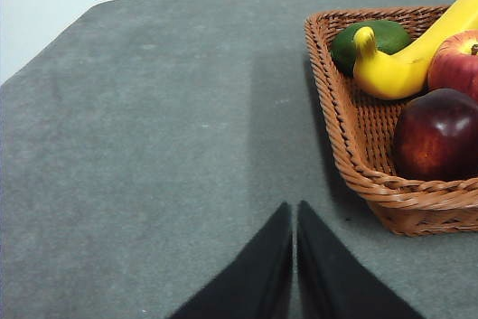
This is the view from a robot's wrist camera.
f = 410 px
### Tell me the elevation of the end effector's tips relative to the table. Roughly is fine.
12 centimeters

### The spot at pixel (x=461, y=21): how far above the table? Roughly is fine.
7 centimeters

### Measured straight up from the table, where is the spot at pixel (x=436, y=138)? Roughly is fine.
5 centimeters

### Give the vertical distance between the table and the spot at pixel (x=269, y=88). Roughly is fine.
0 centimeters

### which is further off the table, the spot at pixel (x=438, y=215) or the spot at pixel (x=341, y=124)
the spot at pixel (x=341, y=124)

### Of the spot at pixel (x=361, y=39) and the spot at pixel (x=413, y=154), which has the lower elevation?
the spot at pixel (x=413, y=154)

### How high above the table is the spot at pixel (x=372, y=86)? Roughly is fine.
4 centimeters

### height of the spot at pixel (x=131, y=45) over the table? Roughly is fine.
0 centimeters

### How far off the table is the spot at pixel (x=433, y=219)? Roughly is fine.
2 centimeters

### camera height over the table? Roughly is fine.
21 centimeters

